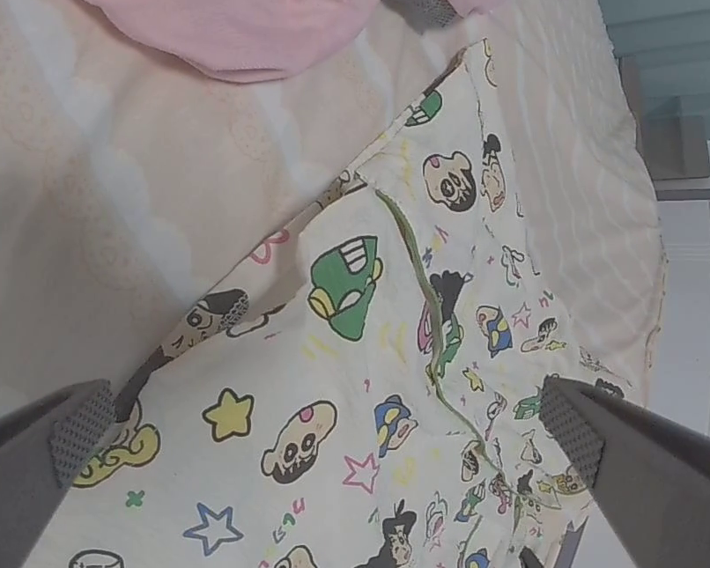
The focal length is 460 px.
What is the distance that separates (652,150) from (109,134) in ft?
5.514

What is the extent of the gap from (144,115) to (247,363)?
10.4cm

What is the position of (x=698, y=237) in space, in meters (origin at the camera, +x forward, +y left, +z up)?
(1.159, -1.002, 0.084)

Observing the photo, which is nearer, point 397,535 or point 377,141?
point 377,141

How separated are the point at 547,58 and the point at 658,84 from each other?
129.4cm

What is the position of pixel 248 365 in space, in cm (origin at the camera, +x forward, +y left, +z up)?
(18.6, 4.2, -3.4)

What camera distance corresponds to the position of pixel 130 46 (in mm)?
132

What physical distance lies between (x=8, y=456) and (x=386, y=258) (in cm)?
19.5

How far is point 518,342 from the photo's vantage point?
16.52 inches

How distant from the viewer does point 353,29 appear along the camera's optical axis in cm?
19.3

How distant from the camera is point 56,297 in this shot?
0.421 ft

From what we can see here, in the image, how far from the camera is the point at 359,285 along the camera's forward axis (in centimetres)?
22.2

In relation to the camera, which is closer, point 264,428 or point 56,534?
point 56,534

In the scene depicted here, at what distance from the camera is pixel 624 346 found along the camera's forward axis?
669 millimetres

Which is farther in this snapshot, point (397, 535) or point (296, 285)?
point (397, 535)

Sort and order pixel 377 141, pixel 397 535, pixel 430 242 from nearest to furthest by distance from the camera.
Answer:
pixel 377 141 → pixel 430 242 → pixel 397 535

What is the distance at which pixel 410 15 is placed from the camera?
10.18 inches

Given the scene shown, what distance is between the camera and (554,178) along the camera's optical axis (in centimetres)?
52.9

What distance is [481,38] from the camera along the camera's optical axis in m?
0.333

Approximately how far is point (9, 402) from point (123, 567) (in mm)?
79

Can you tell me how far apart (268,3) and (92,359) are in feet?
0.489

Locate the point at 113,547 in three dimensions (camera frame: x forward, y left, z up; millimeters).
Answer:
(149, 85, -101)

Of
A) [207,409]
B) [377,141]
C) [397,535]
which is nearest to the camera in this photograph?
[207,409]
